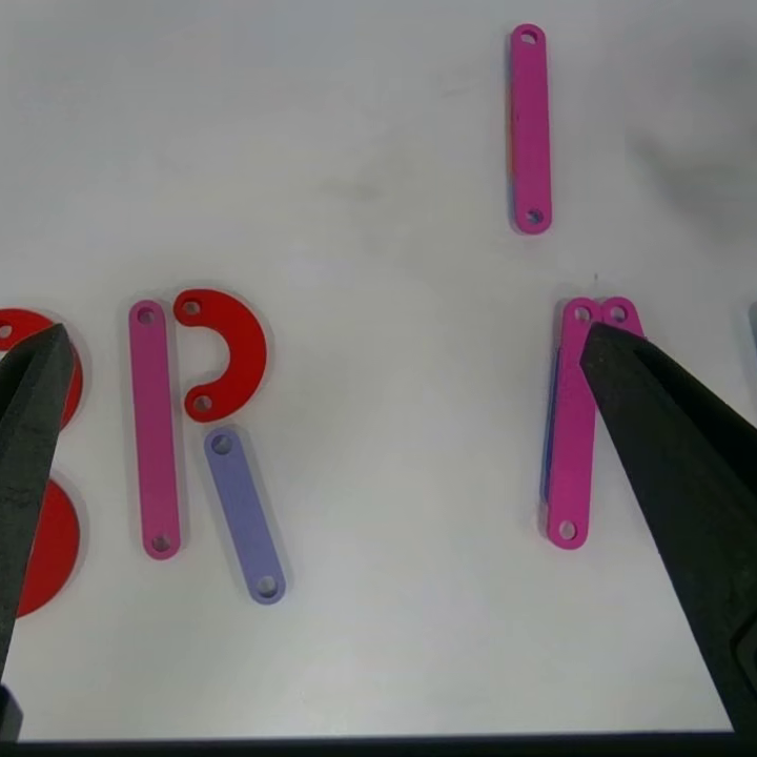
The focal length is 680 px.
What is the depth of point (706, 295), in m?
0.374
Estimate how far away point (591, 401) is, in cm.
34.7
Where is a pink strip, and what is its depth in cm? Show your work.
Location: (155, 432)
Edge pixels: (146, 300), (163, 559)
Span in pixels = sqrt((163 - 146)^2 + (559 - 300)^2) = 260 px
True span: about 13.0 cm
Distance = focal length * true span / span in pixels = 680 * 13.0 / 260 = 34.0 cm
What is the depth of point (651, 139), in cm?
39.6
